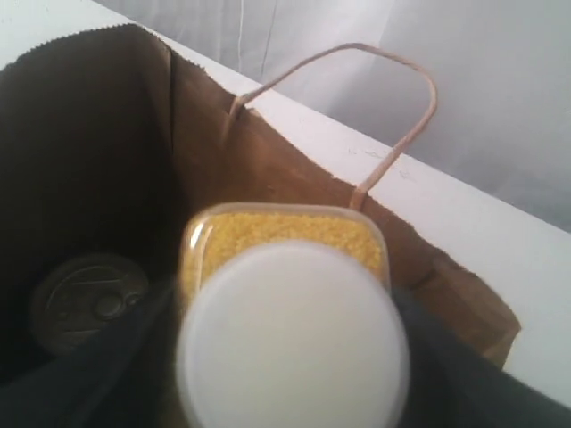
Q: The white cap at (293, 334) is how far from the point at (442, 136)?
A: It comes to 56.7 cm.
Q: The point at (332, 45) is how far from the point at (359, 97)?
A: It comes to 8.0 cm.
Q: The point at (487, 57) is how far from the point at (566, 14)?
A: It comes to 8.4 cm.
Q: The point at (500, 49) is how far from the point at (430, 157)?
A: It comes to 17.1 cm.
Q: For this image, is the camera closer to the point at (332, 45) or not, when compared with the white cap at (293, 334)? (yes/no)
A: No
